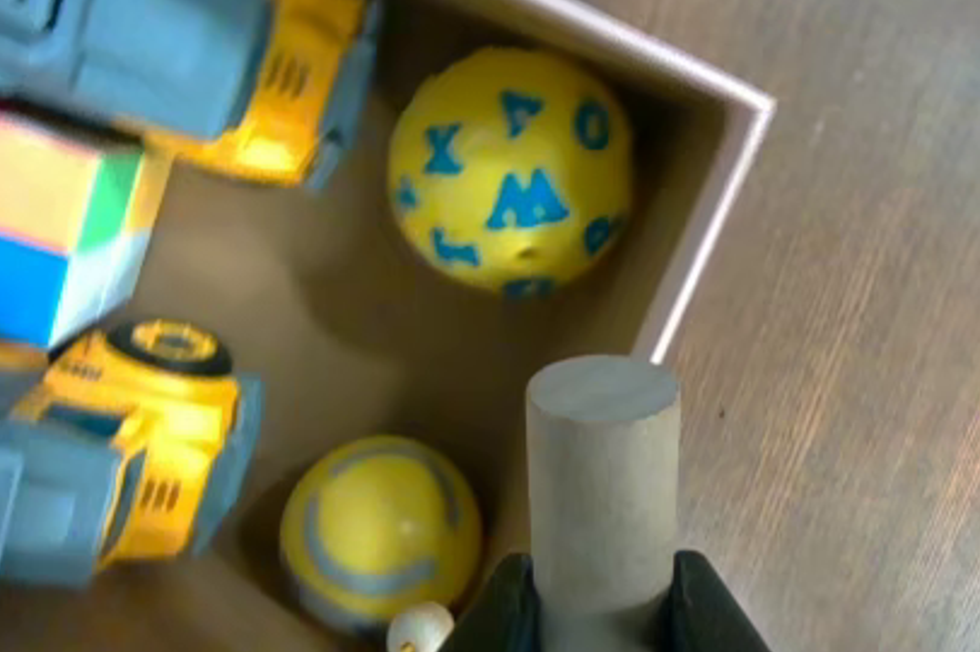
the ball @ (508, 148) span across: 0.06 metres.
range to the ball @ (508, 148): 0.18 metres.
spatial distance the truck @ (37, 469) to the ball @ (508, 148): 0.13 metres.
